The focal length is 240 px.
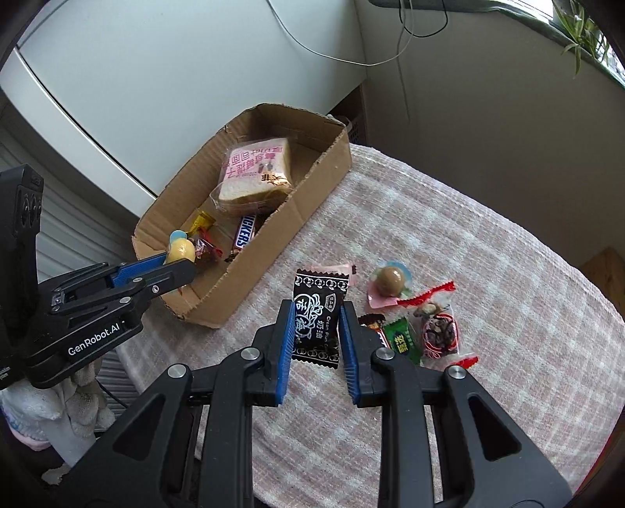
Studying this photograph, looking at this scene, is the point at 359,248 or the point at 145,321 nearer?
the point at 359,248

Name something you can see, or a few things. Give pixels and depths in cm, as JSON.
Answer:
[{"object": "black cream plum candy packet", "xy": [318, 313], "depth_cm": 11.4}, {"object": "green packet", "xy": [402, 338], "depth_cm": 18.9}, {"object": "red-tied bag", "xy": [440, 332], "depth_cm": 16.5}, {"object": "blister", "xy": [391, 281], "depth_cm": 20.3}, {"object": "checked cloth", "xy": [469, 219], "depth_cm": 22.1}]

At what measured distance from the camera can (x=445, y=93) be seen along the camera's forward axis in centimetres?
44.4

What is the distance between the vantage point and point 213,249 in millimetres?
247

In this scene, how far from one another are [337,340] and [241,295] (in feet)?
0.487

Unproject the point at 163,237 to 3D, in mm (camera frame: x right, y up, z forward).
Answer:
(-212, 13, 290)

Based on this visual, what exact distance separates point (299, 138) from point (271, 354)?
0.293m

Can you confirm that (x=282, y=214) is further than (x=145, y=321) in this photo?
No

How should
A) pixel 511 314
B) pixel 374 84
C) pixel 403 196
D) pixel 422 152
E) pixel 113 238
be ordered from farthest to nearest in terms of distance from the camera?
pixel 422 152, pixel 374 84, pixel 113 238, pixel 403 196, pixel 511 314

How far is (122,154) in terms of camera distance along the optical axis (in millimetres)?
226

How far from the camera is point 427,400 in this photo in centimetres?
6.1

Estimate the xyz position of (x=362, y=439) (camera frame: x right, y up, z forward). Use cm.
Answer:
(4.4, -17.4, 16.2)

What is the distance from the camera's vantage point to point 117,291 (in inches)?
3.96

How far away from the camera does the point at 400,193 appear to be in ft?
0.831

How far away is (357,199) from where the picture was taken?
26.4cm

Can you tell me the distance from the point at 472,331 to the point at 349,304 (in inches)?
6.15

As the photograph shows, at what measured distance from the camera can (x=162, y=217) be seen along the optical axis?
0.278 metres

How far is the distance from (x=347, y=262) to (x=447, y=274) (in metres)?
0.102
